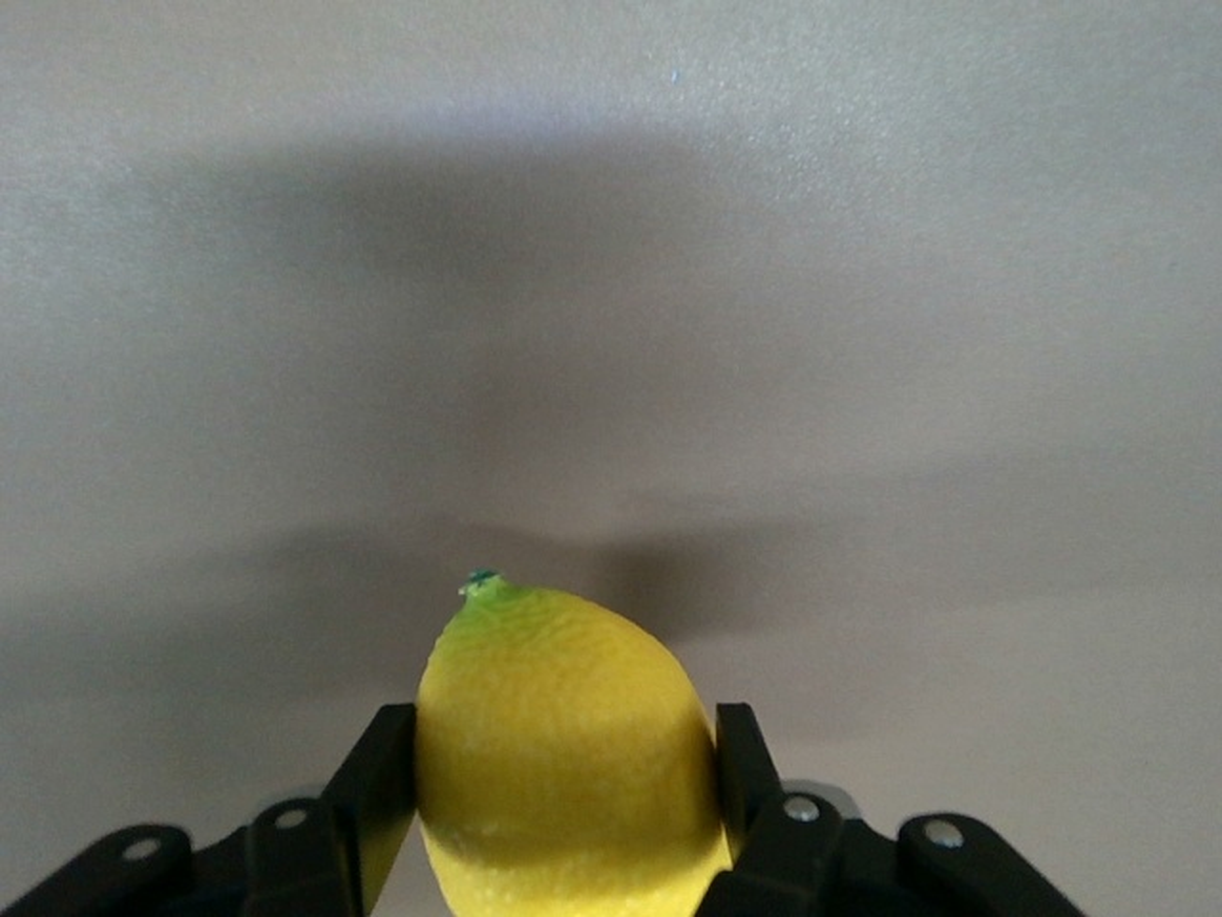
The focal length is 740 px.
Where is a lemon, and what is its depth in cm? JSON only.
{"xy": [566, 784], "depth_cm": 12.6}
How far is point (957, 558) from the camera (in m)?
0.210
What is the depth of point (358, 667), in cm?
22.3
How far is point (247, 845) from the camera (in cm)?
10.7
